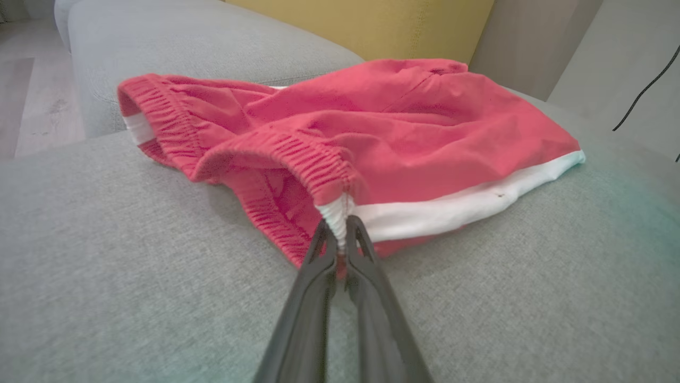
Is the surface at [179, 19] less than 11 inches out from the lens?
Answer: nope
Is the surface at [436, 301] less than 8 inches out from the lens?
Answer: yep
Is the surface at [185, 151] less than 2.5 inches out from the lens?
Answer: nope
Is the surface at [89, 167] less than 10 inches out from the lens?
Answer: yep
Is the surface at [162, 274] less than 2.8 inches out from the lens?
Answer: nope
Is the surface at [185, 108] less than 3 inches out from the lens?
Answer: nope
